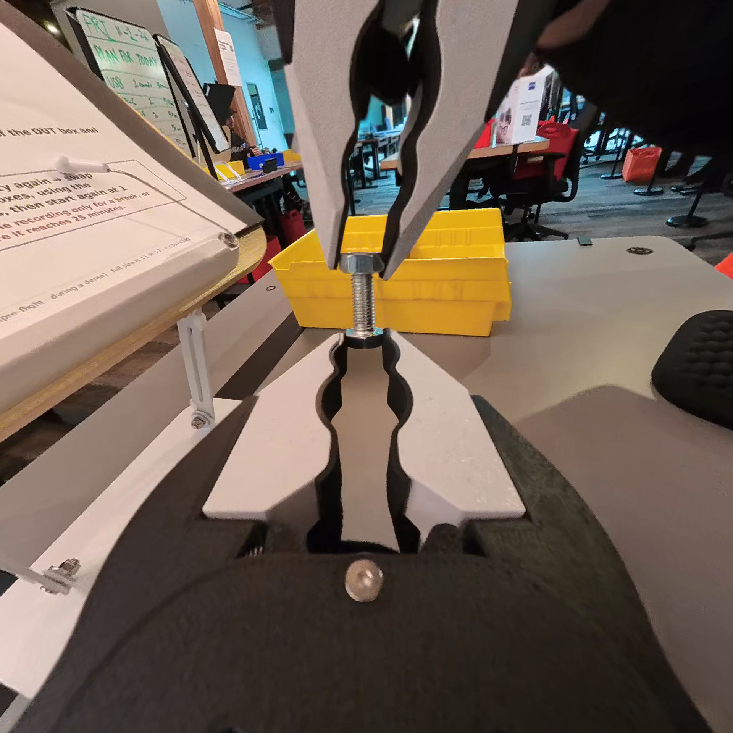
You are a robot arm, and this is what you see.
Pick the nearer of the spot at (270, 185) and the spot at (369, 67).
The spot at (369, 67).
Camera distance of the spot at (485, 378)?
~324 millimetres.
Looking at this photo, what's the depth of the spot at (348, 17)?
~91 millimetres.
